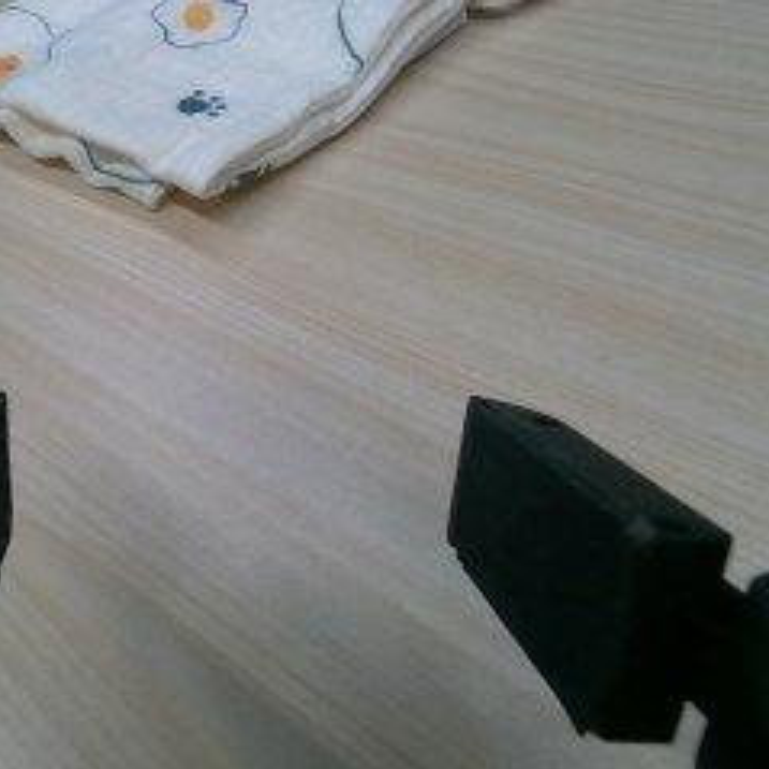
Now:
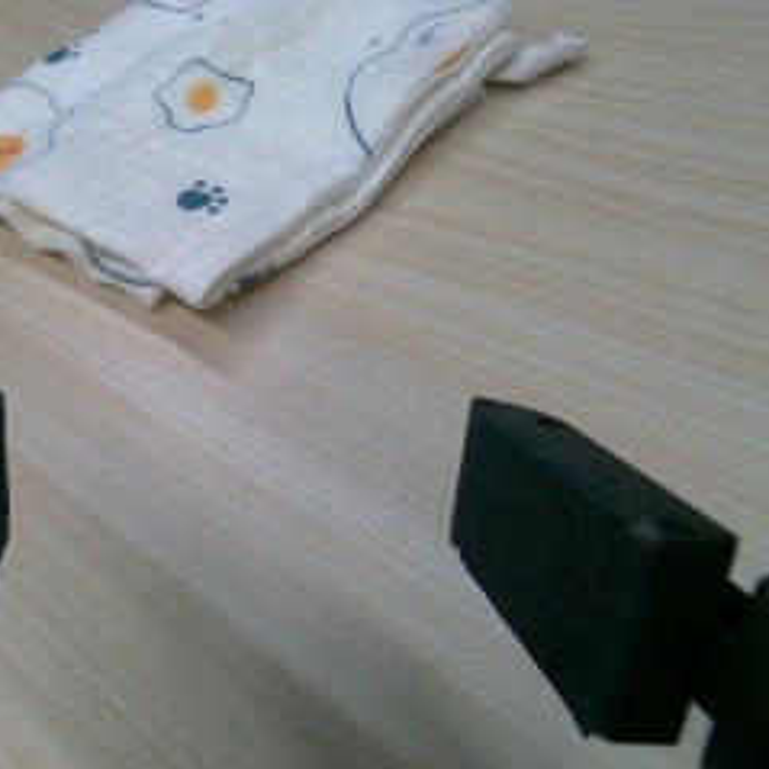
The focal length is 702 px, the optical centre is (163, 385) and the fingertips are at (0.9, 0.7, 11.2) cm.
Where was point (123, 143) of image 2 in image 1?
[122, 55]
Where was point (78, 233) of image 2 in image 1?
[80, 135]
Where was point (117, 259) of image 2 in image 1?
[119, 158]
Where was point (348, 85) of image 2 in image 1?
[340, 5]
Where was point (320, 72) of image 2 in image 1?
out of view
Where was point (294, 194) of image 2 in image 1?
[290, 99]
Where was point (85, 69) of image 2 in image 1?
out of view
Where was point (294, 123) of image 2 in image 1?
[287, 40]
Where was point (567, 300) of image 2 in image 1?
[548, 194]
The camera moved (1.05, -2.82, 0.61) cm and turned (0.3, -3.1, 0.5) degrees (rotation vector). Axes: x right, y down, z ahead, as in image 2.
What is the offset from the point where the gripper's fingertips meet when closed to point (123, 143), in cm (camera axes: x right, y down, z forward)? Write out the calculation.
Same point in image 1: (122, 55)
Lens distortion: small
Without the rotation = (122, 55) rotated by (-0.3, 3.1, -0.5) degrees = (157, 60)
Shift in y = 60 − 143 = -83 px
Pixels from centre = 60 − 385 = -325 px
Depth = (focal length × move down − pixels from centre × move ahead) ÷ shift = (702 × (-2.82) − (-325) × 0.61) ÷ (-83) = (-1979.64 − (-198.25)) ÷ (-83) = -1781.39 ÷ (-83) = 21.5 cm
Right of the camera = (x − centre x) × depth ÷ focal length = (123 − 163) × 21.5 ÷ 702 = -1.2 cm
Down from the camera = (y − centre y) × depth ÷ focal length = (143 − 385) × 21.5 ÷ 702 = -7.4 cm
Offset = (right, down, depth) − fingertips = (-1.2, -7.4, 21.5) − (0.9, 0.7, 11.2) = (-2.1, -8.1, 10.3) cm
Between the fingers? no
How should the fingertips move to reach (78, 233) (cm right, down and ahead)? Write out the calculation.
Same point in image 1: (80, 135)
Lens distortion: small
Without the rotation = (80, 135) rotated by (-0.3, 3.1, -0.5) degrees = (116, 141)
Shift in y = 141 − 233 = -92 px
Pixels from centre = 141 − 385 = -244 px
Depth = (focal length × move down − pixels from centre × move ahead) ÷ shift = (702 × (-2.82) − (-244) × 0.61) ÷ (-92) = (-1979.64 − (-148.84)) ÷ (-92) = -1830.8 ÷ (-92) = 19.9 cm
Right of the camera = (x − centre x) × depth ÷ focal length = (78 − 163) × 19.9 ÷ 702 = -2.4 cm
Down from the camera = (y − centre y) × depth ÷ focal length = (233 − 385) × 19.9 ÷ 702 = -4.3 cm
Offset = (right, down, depth) − fingertips = (-2.4, -4.3, 19.9) − (0.9, 0.7, 11.2) = (-3.3, -5.0, 8.7) cm
Between the fingers? no
